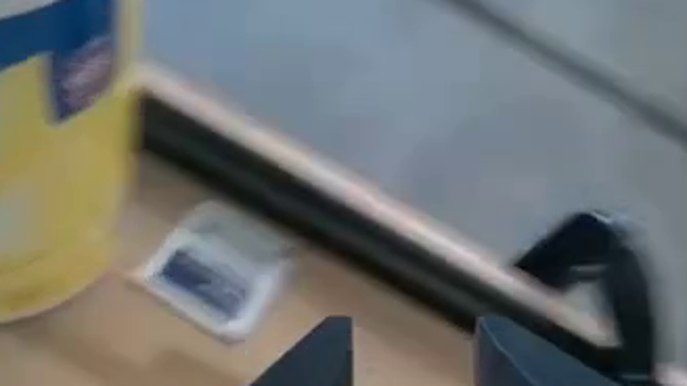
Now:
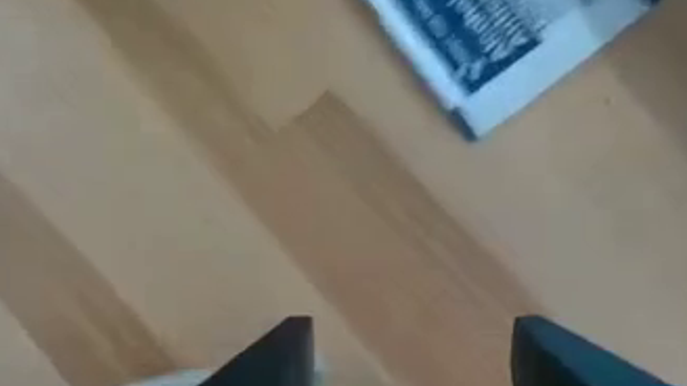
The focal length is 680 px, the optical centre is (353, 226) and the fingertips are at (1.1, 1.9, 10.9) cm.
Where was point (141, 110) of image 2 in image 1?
[72, 379]
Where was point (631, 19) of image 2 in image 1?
[286, 268]
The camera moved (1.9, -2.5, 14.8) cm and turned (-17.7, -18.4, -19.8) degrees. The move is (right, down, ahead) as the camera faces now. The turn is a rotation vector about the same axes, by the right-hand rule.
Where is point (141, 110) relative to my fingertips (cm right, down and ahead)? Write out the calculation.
Same point in image 1: (72, 379)
Lens distortion: small
With the camera's turn undone = (72, 379) rotated by (17.7, 18.4, 19.8) degrees = (306, 105)
Disparity in x = 306 - 141 = 165 px
Pixels from centre = 306 - 353 = -47 px
Depth = (focal length * move right - pixels from centre * move ahead) / disparity = (680 * 1.9 - (-47) * 14.8) / 165 = (1292 - (-695.6)) / 165 = 1987.6 / 165 = 12.0 cm
Right of the camera = (x - centre x) * depth / focal length = (141 - 353) * 12.0 / 680 = -3.7 cm
Down from the camera = (y - centre y) * depth / focal length = (110 - 226) * 12.0 / 680 = -2.0 cm
Offset = (right, down, depth) - fingertips = (-3.7, -2.0, 12.0) - (1.1, 1.9, 10.9) = (-4.8, -3.9, 1.1) cm
Between the fingers? no
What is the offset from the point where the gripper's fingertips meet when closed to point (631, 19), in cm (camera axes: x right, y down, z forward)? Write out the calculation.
Same point in image 1: (286, 268)
Lens distortion: small
With the camera's turn undone = (286, 268) rotated by (17.7, 18.4, 19.8) degrees = (533, 68)
Disparity in x = 533 - 631 = -98 px
Pixels from centre = 533 - 353 = 180 px
Depth = (focal length * move right - pixels from centre * move ahead) / disparity = (680 * 1.9 - 180 * 14.8) / (-98) = (1292 - 2664) / (-98) = -1372 / (-98) = 14.0 cm
Right of the camera = (x - centre x) * depth / focal length = (631 - 353) * 14.0 / 680 = 5.7 cm
Down from the camera = (y - centre y) * depth / focal length = (19 - 226) * 14.0 / 680 = -4.3 cm
Offset = (right, down, depth) - fingertips = (5.7, -4.3, 14.0) - (1.1, 1.9, 10.9) = (4.6, -6.2, 3.1) cm
Between the fingers? no
